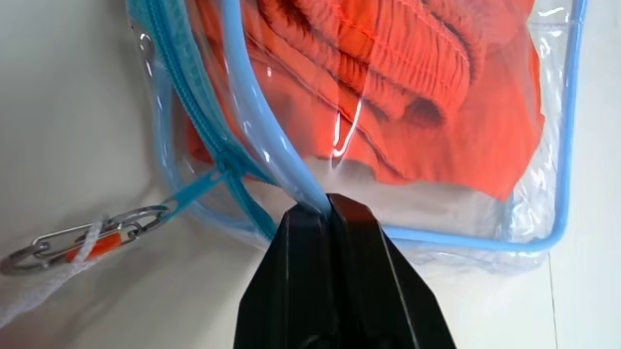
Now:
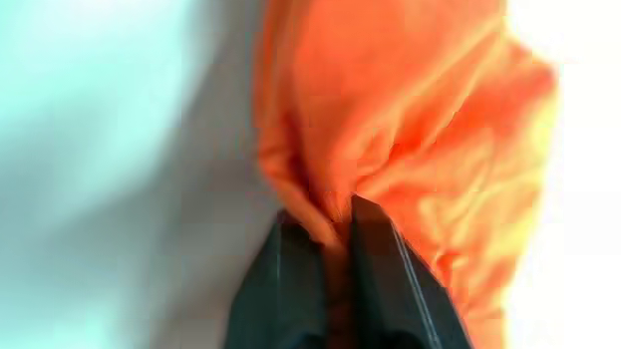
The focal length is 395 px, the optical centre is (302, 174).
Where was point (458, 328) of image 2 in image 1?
on the gripper
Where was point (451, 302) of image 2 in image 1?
on the gripper
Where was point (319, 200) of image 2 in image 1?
moved
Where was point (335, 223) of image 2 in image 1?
moved
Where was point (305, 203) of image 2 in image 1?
moved
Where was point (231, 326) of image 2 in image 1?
on the gripper
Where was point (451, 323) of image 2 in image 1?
on the gripper
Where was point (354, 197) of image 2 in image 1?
moved
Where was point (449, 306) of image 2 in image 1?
on the gripper
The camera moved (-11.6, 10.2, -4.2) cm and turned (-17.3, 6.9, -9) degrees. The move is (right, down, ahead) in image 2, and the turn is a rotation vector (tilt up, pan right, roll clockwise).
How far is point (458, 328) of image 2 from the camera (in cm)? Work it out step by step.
Match in image 1: it moves with the camera, so can't triangulate
Estimated depth: about 6.1 cm
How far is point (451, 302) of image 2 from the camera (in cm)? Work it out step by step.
Match in image 1: it moves with the camera, so can't triangulate
Estimated depth: about 6.4 cm
